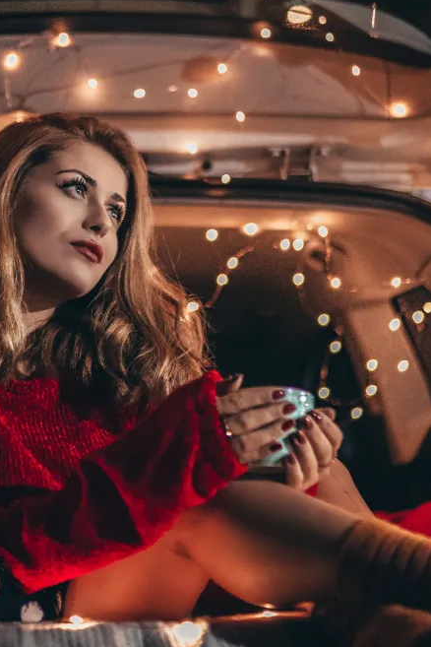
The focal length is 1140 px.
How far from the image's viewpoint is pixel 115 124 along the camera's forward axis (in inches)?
83.2

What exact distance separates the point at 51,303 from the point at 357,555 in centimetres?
81

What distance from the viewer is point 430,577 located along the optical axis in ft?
3.80

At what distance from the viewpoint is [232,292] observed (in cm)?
233

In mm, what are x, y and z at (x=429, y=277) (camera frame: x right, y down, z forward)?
(395, -88, 2146)

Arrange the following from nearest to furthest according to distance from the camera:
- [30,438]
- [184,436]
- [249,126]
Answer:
[184,436]
[30,438]
[249,126]

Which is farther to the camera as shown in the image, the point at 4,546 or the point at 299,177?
the point at 299,177

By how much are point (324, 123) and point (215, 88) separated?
8.7 inches

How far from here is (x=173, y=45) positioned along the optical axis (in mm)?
2153

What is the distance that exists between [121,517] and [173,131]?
98 centimetres

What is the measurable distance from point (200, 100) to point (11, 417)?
0.78 meters

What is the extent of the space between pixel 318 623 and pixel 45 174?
0.93 metres

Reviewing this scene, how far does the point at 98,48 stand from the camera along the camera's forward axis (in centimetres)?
214

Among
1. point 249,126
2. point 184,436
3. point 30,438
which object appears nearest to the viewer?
point 184,436

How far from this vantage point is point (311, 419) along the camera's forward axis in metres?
1.45

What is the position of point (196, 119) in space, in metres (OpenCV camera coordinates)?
(-0.04, -0.39, 2.15)

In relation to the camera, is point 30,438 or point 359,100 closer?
point 30,438

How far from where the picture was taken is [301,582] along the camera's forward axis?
1.27m

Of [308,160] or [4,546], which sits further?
[308,160]

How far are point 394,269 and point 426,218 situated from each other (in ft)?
0.44

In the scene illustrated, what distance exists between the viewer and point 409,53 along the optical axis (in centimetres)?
223

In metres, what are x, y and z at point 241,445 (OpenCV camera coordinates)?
(0.03, 0.14, 1.37)

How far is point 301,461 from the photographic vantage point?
144cm
